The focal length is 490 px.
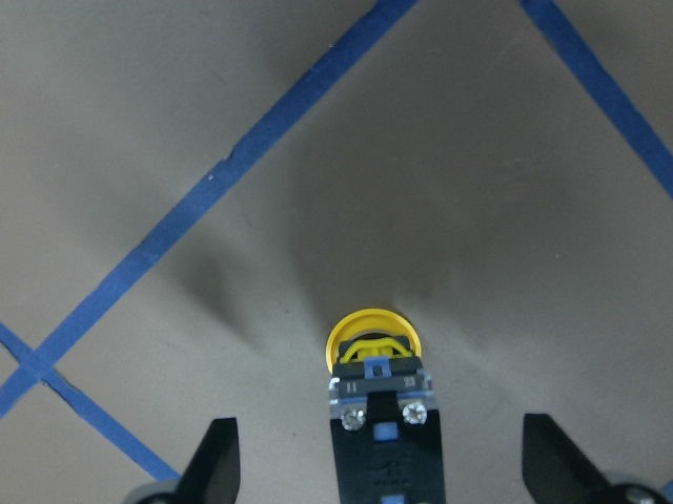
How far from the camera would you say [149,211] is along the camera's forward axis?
18.7 cm

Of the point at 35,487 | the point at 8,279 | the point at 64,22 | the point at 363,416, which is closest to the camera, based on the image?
the point at 363,416

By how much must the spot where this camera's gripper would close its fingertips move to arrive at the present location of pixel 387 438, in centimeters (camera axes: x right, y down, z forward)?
(0.0, -1.0, -3.5)

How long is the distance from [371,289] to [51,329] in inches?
5.17

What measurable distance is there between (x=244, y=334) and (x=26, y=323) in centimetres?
8.8

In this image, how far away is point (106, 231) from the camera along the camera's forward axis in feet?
0.619

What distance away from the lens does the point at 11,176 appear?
18.3 cm

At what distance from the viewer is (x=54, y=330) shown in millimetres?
198

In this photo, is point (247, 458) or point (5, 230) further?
point (247, 458)

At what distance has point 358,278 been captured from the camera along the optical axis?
19.4 centimetres

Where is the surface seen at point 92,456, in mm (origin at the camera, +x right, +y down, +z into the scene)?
(-108, 89, 211)

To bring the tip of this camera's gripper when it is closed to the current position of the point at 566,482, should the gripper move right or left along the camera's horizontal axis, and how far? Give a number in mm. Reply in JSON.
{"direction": "right", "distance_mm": 43}

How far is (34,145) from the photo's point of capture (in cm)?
18.1

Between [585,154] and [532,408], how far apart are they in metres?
0.107

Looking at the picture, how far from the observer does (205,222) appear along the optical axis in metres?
0.188

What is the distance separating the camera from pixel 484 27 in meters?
0.173

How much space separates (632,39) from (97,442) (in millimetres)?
266

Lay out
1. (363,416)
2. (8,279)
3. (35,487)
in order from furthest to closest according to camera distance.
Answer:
(35,487)
(8,279)
(363,416)

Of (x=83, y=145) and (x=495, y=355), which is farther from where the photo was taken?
(x=495, y=355)

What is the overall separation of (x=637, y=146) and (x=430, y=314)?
0.101m

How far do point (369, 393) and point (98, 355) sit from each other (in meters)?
0.128

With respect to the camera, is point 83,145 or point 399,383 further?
point 83,145

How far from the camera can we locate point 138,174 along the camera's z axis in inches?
7.24

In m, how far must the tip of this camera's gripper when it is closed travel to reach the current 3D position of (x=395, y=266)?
0.062

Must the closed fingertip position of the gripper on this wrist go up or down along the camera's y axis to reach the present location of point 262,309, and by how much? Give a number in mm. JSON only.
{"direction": "up", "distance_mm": 35}

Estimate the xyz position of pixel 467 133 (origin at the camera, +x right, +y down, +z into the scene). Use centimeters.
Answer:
(4.7, -4.4, 18.1)

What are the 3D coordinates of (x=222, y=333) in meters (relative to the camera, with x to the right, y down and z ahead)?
(-0.049, 0.034, 0.199)
